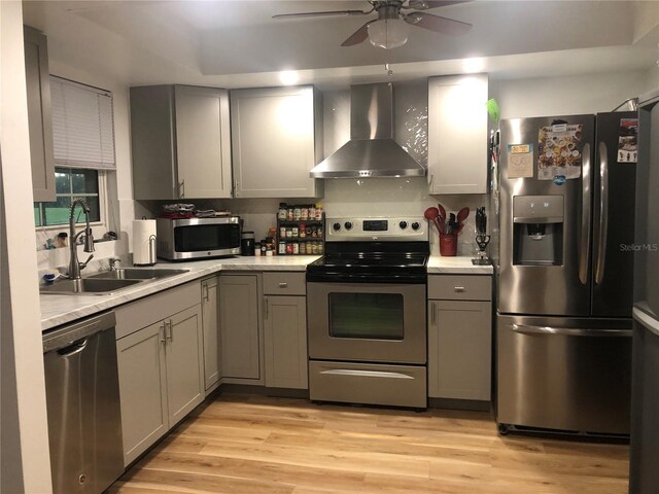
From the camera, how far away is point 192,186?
3.82m

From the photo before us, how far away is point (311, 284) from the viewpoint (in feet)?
11.5

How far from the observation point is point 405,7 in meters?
2.37

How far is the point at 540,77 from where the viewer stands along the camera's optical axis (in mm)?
3656

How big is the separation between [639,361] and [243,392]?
8.59 ft

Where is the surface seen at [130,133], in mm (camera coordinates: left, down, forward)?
(1445, -825, 3797)

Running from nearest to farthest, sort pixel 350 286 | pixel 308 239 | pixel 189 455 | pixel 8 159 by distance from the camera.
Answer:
pixel 8 159
pixel 189 455
pixel 350 286
pixel 308 239

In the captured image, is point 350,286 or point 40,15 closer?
point 40,15

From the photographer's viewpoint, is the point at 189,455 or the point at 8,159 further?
the point at 189,455

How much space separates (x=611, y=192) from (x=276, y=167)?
219 cm

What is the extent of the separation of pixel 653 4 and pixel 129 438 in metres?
3.41

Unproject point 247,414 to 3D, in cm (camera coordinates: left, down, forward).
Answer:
(54, 110, 343)

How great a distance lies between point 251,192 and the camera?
3.91 m

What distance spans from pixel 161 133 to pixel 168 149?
0.13 metres

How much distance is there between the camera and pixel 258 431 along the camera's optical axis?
317cm

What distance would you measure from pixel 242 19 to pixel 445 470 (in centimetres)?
286

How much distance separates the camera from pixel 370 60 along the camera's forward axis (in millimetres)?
3297

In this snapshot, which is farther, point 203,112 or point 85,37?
point 203,112

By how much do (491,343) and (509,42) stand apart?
182 centimetres

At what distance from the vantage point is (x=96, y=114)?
346cm

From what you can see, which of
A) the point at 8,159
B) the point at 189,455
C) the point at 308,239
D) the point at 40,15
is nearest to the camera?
the point at 8,159

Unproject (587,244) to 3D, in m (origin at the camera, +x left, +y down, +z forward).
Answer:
(-1.41, -0.01, 2.87)

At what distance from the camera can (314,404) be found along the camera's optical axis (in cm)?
356
